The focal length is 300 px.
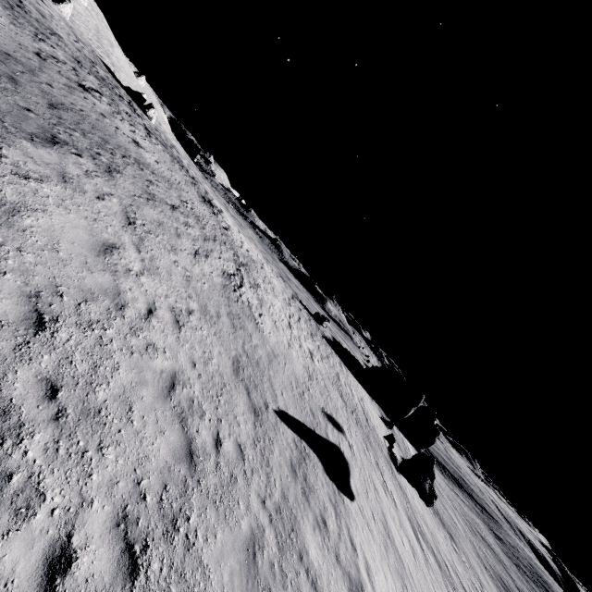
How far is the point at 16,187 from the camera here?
21.9 feet

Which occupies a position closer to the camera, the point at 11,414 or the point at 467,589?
the point at 11,414

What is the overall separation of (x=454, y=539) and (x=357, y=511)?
3332 centimetres

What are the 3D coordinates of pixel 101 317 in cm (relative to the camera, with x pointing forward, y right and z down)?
(657, -432, 48)

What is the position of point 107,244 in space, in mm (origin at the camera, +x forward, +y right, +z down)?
(8359, -5316, -1450)

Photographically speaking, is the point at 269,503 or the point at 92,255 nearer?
the point at 92,255

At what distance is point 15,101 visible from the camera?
339 inches

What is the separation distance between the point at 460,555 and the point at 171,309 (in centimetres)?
4255

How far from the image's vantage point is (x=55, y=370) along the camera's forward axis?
498 cm

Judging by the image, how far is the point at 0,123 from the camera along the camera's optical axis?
745cm

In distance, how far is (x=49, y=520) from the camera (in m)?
3.80

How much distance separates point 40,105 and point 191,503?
12646 mm

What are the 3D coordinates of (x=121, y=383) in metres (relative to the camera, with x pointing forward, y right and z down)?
(6.03, -3.55, 1.78)

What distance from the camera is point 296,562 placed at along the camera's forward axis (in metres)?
7.54

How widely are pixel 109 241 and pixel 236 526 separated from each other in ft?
26.3

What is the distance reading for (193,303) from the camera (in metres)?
11.1

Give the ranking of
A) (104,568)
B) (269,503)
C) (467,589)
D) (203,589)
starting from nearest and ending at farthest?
(104,568) → (203,589) → (269,503) → (467,589)

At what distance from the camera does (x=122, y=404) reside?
227 inches

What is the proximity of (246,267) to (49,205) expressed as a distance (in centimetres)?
1464

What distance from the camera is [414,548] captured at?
60.2 ft

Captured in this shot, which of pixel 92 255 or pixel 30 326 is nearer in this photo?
pixel 30 326

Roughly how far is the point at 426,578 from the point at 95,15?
94279 millimetres

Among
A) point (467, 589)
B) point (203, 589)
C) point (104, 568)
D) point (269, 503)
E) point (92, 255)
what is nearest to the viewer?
point (104, 568)
